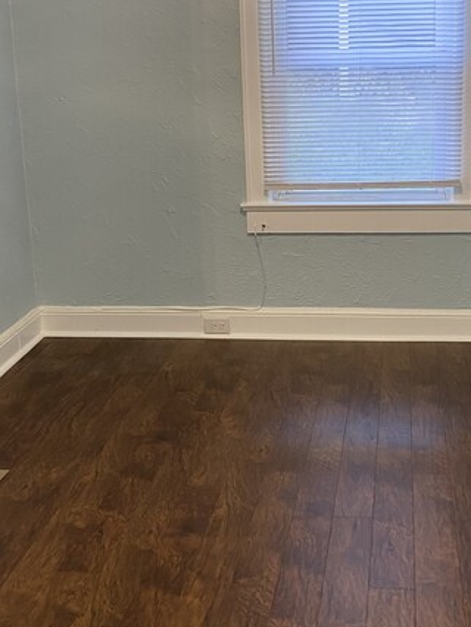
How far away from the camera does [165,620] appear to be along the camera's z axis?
252 centimetres

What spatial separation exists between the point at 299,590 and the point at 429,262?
7.15ft

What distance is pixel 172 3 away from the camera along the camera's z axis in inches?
168

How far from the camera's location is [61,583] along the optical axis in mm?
2713

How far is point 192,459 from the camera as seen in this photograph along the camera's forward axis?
341 cm

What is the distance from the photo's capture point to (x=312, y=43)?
4.21 m

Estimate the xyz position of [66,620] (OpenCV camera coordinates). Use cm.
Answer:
(-43, 79, 255)

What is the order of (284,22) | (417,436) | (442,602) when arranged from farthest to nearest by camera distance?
(284,22) → (417,436) → (442,602)

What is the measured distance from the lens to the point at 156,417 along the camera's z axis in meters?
3.79

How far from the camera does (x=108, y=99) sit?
4.44m

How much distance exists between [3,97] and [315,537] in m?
2.56

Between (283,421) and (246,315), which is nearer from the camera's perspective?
(283,421)

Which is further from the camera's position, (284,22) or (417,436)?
(284,22)

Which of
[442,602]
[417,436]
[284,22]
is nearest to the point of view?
[442,602]

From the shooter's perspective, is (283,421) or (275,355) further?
(275,355)

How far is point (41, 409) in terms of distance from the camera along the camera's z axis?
392cm

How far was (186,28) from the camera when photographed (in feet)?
14.1

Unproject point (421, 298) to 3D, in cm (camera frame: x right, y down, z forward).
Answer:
(89, -7, 447)

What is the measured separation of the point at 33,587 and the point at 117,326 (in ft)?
7.09

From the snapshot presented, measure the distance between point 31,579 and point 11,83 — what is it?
2517mm

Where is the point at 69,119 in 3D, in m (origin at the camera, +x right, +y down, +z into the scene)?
(-0.77, -0.91, 4.50)

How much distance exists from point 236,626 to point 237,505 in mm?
635

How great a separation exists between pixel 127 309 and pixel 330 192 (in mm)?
1160
